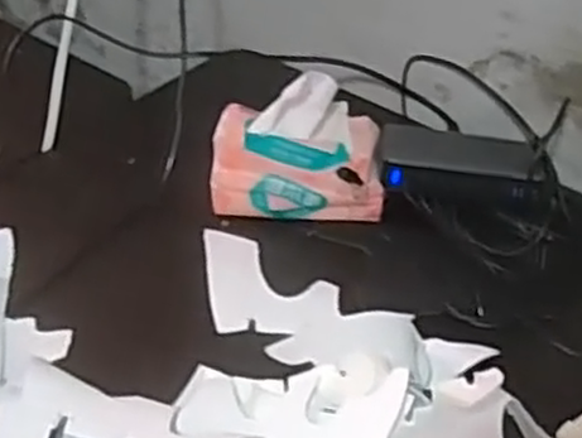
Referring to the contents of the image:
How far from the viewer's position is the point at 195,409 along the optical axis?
55.9 centimetres

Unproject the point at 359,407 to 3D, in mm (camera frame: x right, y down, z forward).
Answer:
(40, 111, 533)

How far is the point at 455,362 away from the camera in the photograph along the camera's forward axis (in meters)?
0.593

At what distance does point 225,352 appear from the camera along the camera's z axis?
1.975 ft

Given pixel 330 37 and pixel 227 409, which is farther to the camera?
pixel 330 37

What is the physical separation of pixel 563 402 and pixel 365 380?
0.137 metres

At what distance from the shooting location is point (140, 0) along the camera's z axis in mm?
1008

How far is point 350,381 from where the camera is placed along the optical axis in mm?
548

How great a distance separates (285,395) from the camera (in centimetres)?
55.7

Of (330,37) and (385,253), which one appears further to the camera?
(330,37)

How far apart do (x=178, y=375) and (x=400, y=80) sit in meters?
0.364

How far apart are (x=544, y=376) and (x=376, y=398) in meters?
0.132

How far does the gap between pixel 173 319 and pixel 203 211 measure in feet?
0.383

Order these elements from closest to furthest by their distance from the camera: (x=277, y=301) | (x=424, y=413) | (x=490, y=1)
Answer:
(x=424, y=413) < (x=277, y=301) < (x=490, y=1)

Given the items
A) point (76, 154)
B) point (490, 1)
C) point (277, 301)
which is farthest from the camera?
point (76, 154)

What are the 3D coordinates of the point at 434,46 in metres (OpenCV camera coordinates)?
(0.126, -0.152, 0.784)

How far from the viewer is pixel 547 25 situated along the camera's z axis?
0.703m

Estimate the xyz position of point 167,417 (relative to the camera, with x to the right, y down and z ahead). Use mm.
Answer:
(-73, 117, 542)

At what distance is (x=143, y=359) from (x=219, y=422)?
74 millimetres

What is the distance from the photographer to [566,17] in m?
0.688

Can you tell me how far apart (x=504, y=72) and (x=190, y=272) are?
311mm

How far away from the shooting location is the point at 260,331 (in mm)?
624

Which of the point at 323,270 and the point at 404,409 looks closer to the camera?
the point at 404,409
